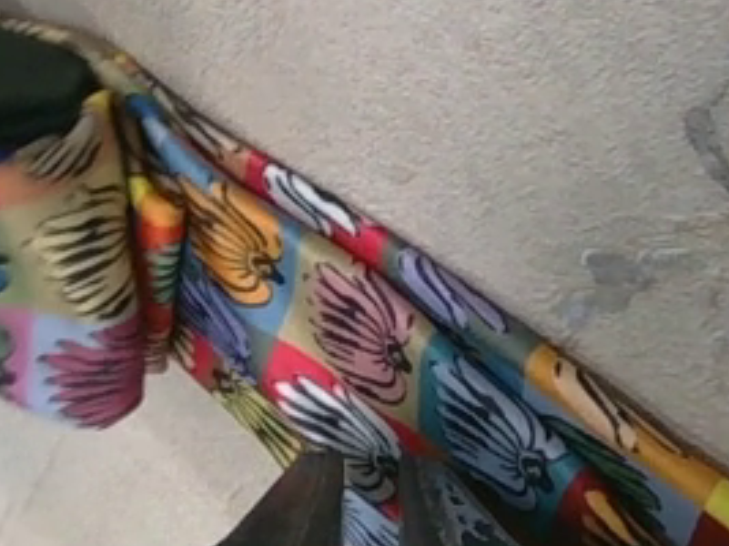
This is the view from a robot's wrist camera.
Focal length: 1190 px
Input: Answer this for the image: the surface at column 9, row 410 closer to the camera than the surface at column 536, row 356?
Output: no
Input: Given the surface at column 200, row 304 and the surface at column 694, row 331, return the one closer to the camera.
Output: the surface at column 694, row 331
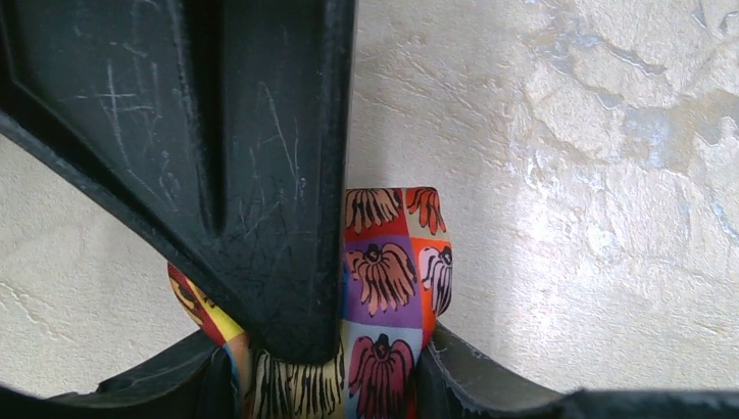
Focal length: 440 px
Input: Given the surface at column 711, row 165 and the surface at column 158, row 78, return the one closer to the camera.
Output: the surface at column 158, row 78
